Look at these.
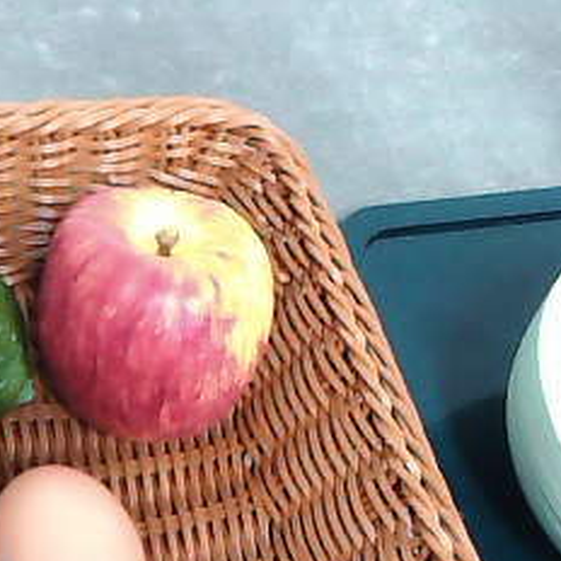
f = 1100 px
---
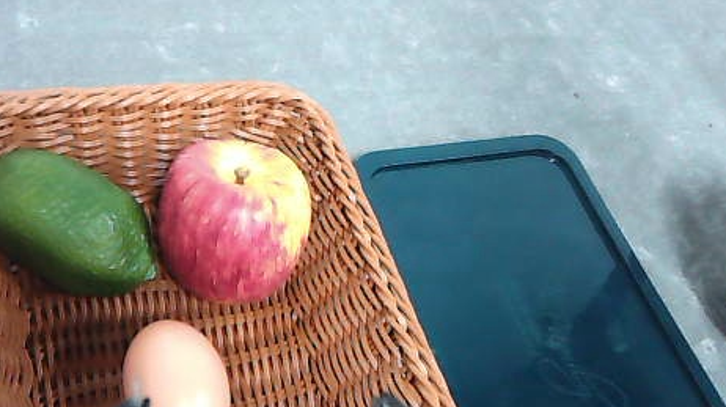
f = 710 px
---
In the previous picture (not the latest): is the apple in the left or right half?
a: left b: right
a
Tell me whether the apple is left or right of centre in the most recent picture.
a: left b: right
a
